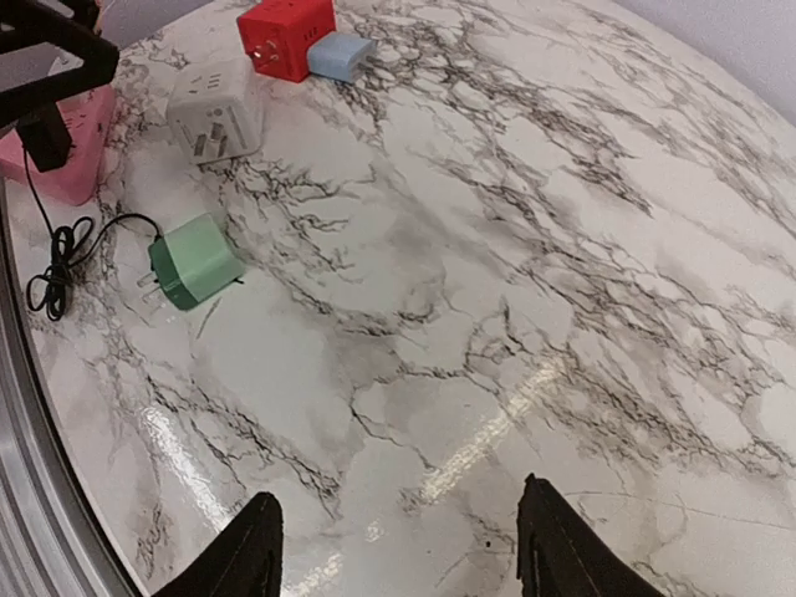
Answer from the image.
Is it the pink power strip or the white charger plug that is farther from the gripper's fingertips?
Answer: the pink power strip
Where the red cube adapter is the reference, is the pink power strip right or left of it in the photo?
Answer: left
Along the gripper's pointing axis, does a displacement of 20 cm bring the fingertips beyond the plane level with the red cube adapter? Reply YES or NO.
Answer: NO
To get the pink power strip onto the red cube adapter, is the required image direction down or up?
Answer: up
